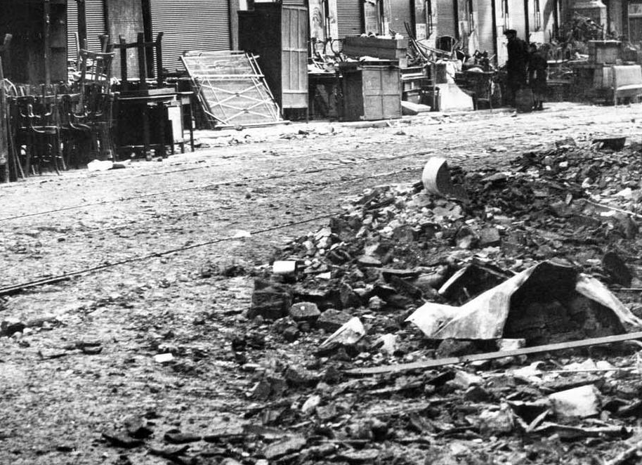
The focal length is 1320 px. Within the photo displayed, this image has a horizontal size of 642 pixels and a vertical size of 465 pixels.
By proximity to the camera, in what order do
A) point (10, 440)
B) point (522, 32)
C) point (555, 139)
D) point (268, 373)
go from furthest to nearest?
point (522, 32)
point (555, 139)
point (268, 373)
point (10, 440)

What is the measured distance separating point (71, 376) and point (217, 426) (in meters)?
1.06

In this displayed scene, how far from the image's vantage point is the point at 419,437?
498 centimetres

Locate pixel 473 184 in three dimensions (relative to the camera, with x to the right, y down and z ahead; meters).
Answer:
(1.31, -0.41, 11.29)

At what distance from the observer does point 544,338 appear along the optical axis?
6.25 metres

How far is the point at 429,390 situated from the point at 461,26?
94.8 feet

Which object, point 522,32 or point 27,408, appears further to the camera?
point 522,32

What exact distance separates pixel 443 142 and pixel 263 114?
5.46 metres

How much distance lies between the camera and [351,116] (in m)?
25.2

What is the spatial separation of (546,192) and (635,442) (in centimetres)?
648

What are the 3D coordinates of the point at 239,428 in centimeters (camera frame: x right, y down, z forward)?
(-33, 79, 536)

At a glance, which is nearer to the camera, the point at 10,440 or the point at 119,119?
the point at 10,440

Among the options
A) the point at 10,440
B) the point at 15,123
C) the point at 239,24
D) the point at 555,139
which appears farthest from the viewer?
the point at 239,24

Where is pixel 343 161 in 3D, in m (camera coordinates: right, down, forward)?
(0.28, -0.85, 15.84)

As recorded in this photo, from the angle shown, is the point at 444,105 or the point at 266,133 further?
the point at 444,105

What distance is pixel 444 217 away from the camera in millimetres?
9700

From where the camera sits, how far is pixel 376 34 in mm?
29169

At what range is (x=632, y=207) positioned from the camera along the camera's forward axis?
1039 cm

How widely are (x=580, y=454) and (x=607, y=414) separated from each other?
467 millimetres

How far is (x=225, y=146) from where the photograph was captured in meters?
19.4

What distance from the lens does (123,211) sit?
37.6ft

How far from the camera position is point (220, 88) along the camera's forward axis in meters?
23.3

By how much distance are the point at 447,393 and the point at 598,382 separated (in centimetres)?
62
